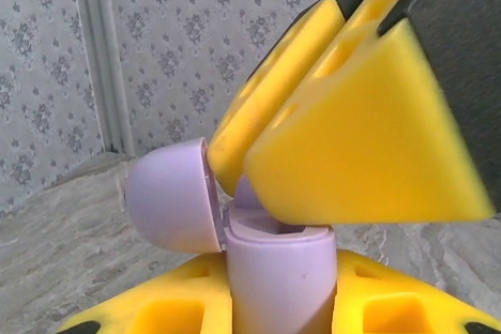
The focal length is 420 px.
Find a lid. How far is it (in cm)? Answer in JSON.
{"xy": [170, 197], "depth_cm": 7.1}
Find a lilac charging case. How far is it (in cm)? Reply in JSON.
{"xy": [271, 269], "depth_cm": 6.9}
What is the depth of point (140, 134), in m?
0.836
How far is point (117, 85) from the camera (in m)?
0.795
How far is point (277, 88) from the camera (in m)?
0.115
